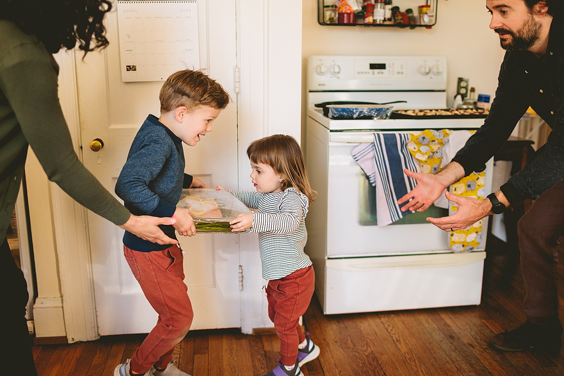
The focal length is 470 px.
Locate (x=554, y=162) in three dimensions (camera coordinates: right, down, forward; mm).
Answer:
(770, -73, 1317)

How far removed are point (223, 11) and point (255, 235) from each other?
0.89 metres

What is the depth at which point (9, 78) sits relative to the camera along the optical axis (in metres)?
0.83

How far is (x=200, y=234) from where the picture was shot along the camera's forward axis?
192cm

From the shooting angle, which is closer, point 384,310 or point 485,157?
point 485,157

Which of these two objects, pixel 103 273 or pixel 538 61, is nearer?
pixel 538 61

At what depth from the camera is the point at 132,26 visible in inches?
67.5

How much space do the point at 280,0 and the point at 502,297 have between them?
5.93ft

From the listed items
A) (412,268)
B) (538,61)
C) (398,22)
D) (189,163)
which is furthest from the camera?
(398,22)

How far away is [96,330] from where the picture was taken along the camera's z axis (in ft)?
6.49

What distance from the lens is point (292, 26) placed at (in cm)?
176

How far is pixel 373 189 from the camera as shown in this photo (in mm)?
2068

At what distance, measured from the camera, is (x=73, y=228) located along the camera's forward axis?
1.86 metres

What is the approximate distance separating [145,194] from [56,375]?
95 cm

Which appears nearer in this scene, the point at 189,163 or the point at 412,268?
the point at 189,163

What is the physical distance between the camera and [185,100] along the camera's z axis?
1.39 m

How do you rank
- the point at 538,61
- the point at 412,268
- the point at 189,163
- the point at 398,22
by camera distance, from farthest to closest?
the point at 398,22, the point at 412,268, the point at 189,163, the point at 538,61

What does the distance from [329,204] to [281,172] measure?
1.85 feet

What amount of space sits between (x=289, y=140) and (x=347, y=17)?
1.30 metres

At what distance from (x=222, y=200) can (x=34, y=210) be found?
839 mm

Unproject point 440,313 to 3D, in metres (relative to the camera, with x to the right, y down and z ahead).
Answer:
(0.76, 0.61, 2.24)

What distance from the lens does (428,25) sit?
8.71 ft

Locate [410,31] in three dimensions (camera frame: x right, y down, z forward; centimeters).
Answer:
(76, -92, 276)
